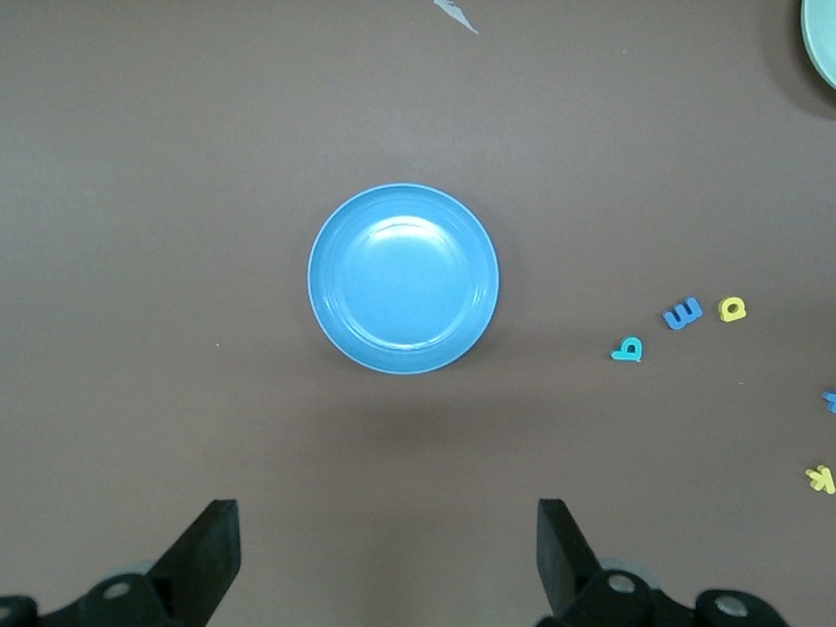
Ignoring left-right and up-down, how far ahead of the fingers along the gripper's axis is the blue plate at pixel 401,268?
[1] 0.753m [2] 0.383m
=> [2] 0.383m
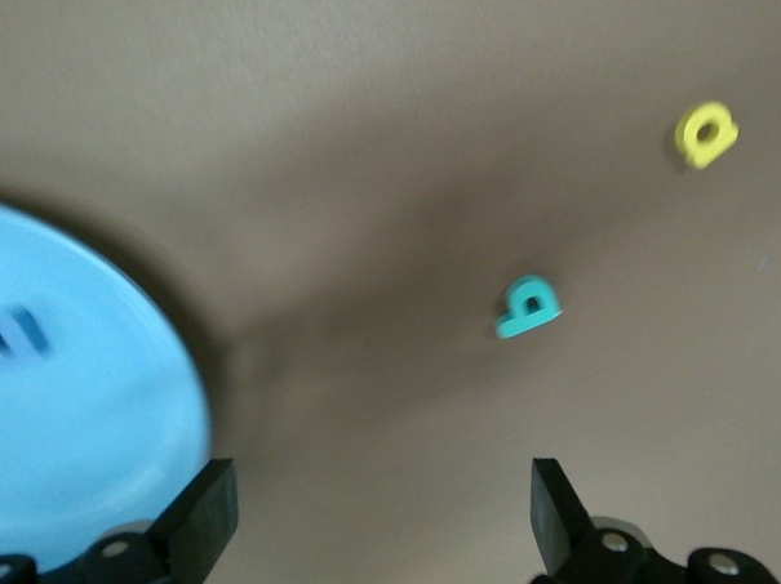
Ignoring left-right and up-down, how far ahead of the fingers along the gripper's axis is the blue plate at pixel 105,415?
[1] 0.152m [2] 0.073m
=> [2] 0.073m
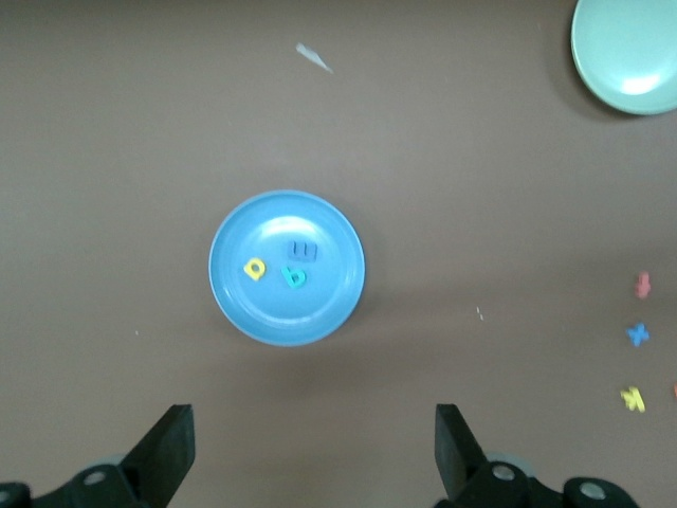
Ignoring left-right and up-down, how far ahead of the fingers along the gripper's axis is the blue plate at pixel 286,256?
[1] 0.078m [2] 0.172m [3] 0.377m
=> [3] 0.377m
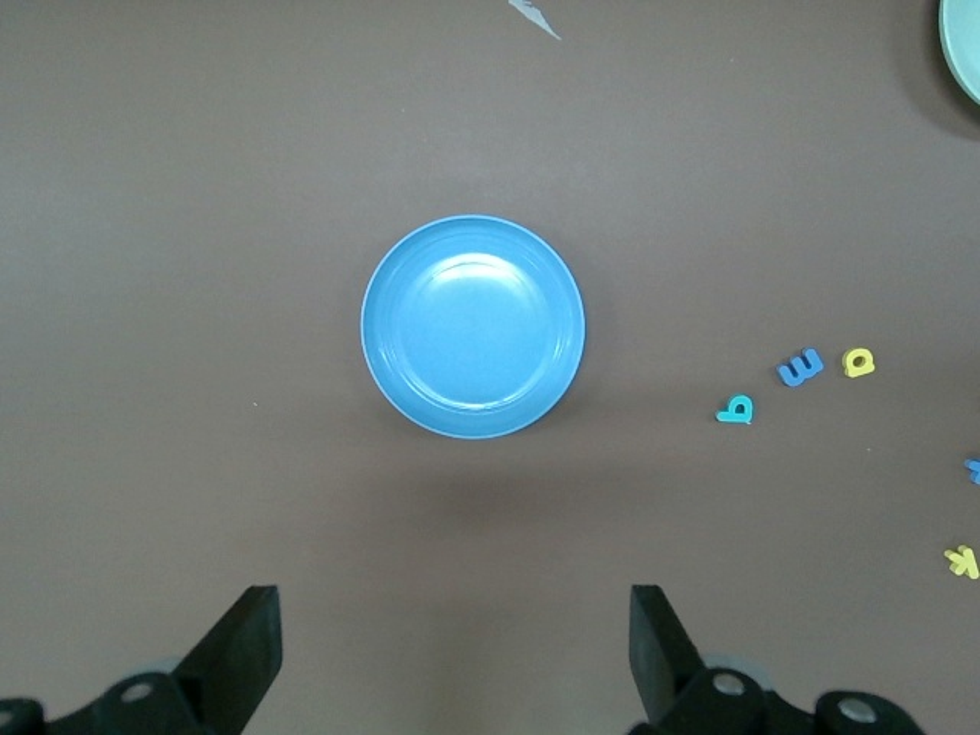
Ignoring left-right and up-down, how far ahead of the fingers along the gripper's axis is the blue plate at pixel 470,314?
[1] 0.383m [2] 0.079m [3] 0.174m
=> [1] 0.383m
